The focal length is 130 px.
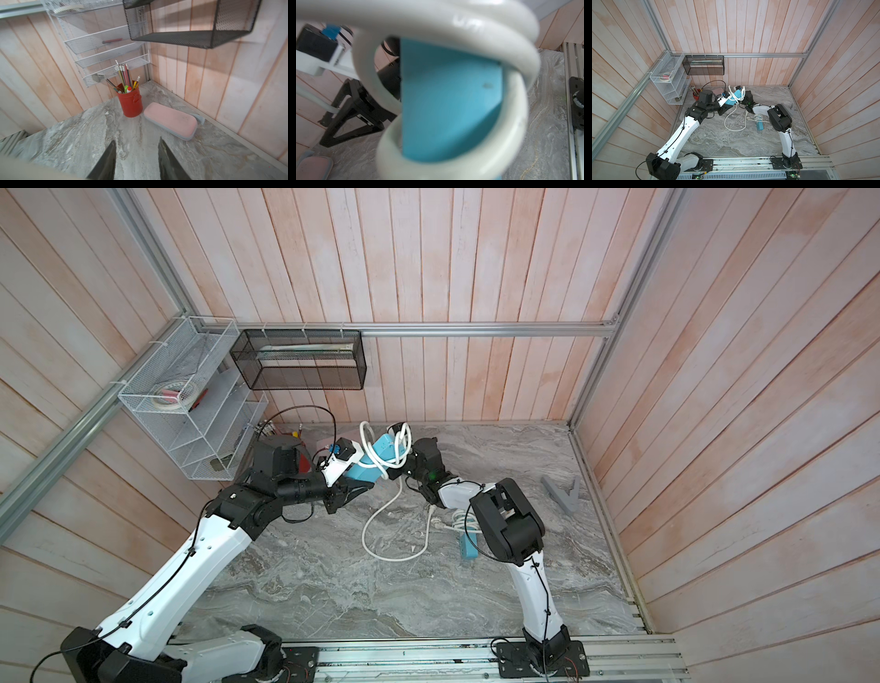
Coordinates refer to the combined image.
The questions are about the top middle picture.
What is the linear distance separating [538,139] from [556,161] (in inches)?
2.32

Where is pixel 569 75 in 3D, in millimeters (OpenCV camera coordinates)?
(484, -53, 454)

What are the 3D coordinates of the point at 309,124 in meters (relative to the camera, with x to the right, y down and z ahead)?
(-0.401, 0.101, 0.438)

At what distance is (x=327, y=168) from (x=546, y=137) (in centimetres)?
61.0

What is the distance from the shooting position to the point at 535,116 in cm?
38.7

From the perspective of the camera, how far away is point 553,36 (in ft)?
1.860

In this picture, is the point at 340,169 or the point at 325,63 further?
the point at 340,169

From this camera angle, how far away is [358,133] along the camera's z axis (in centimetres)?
18.4

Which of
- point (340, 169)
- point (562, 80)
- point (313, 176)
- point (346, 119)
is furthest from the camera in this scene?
point (562, 80)

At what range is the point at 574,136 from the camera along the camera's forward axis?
34.3 cm

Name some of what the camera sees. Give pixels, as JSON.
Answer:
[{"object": "cord", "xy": [449, 19]}]

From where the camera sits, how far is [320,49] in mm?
166

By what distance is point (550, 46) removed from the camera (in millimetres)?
600

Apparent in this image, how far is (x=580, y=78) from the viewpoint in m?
0.427

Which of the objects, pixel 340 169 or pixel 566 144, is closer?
pixel 566 144

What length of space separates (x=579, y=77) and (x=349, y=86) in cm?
67.0

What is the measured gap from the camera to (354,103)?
7.19 inches

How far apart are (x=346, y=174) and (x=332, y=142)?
25.1 cm
